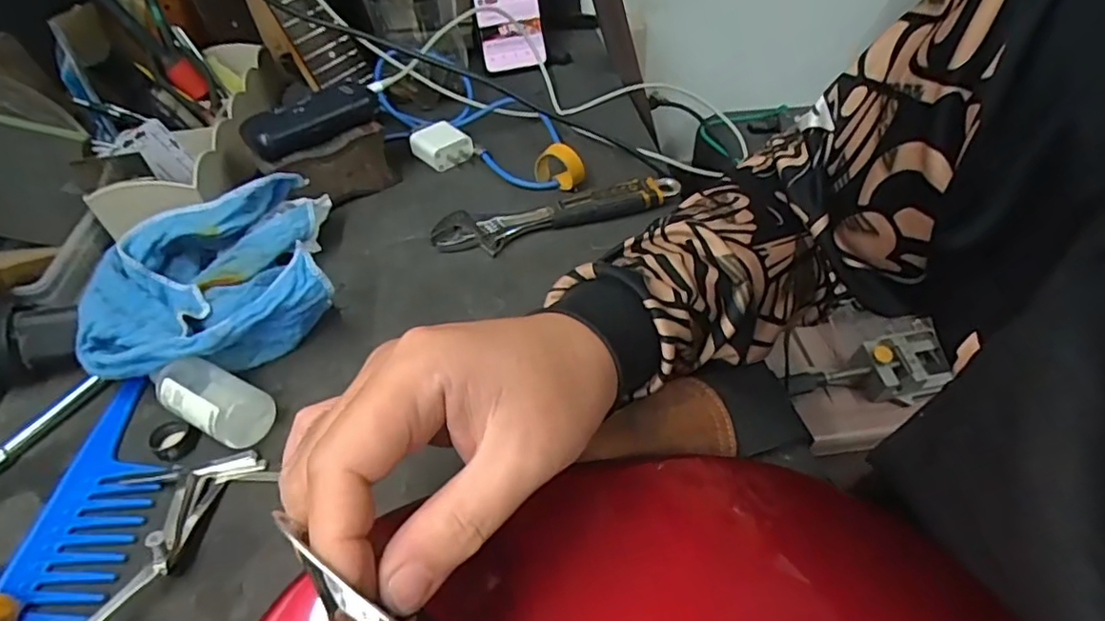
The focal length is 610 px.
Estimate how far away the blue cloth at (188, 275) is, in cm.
42.3
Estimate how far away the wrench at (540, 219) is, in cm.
48.9
